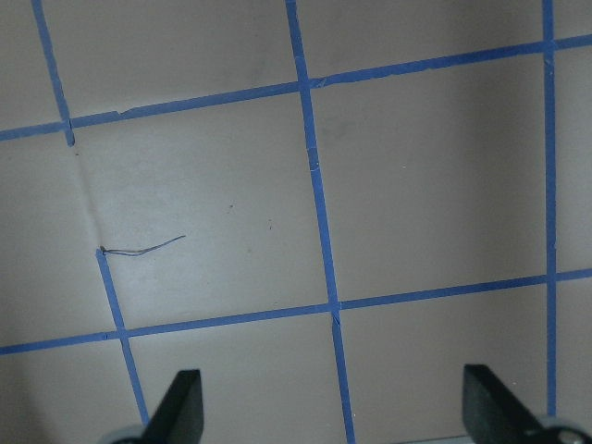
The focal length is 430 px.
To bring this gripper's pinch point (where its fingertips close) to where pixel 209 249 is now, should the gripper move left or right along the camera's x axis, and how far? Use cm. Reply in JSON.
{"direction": "left", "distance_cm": 10.8}

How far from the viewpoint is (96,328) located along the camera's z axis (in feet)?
1.631

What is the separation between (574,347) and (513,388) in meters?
0.083

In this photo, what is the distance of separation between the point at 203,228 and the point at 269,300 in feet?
0.357

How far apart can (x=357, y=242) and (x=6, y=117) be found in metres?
0.388

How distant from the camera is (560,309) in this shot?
0.478m

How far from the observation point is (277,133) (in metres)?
0.439

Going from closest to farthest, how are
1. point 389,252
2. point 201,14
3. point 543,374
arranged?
point 201,14, point 389,252, point 543,374

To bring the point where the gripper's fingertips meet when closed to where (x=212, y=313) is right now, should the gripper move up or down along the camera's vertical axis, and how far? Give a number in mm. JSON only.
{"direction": "down", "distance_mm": 46}

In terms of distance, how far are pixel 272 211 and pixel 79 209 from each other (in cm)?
20.9

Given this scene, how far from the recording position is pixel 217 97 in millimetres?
432

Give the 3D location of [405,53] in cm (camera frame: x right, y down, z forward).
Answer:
(10.4, -16.4, 41.7)

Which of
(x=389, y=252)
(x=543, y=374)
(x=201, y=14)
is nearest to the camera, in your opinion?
(x=201, y=14)

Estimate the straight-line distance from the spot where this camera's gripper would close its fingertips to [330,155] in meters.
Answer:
0.310

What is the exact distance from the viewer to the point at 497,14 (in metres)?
0.407

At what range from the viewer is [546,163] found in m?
0.440

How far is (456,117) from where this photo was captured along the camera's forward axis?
0.431 meters

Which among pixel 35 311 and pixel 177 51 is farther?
pixel 35 311

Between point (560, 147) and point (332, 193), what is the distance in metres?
0.235

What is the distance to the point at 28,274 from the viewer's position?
0.483 meters

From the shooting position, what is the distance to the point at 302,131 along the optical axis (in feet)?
1.437

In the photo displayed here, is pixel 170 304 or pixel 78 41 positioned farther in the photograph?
pixel 170 304

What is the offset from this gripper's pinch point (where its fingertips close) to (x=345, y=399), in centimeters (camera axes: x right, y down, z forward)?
(4.5, 15.3, 35.2)

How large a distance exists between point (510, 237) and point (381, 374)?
0.211 meters

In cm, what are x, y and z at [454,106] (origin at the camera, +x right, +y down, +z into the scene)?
(15.6, -11.5, 42.9)

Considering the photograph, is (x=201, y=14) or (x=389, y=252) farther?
(x=389, y=252)

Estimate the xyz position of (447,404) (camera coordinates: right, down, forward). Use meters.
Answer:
(0.177, 0.217, 0.511)
